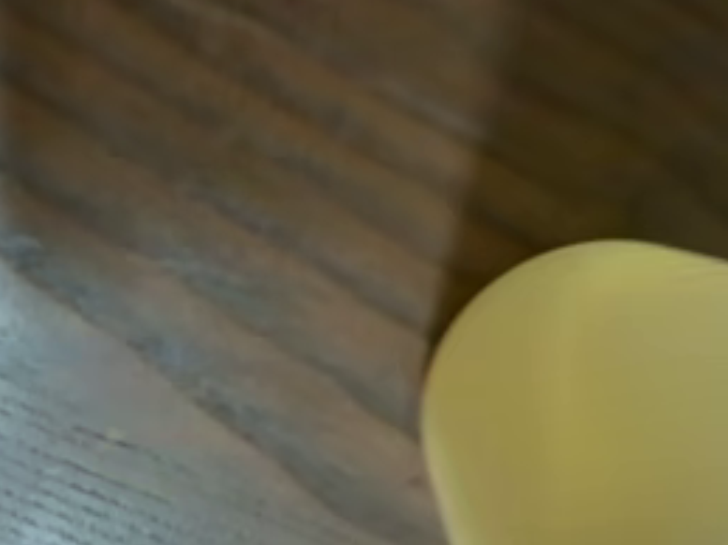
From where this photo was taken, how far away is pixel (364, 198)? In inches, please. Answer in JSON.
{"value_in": 6.0}
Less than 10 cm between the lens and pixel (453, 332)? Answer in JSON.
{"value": false}
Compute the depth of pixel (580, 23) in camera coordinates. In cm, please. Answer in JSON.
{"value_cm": 15.3}
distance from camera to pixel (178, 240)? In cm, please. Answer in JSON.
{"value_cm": 14.8}
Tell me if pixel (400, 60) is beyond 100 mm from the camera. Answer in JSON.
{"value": true}
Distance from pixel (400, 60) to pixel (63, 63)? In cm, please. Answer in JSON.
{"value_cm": 5.3}
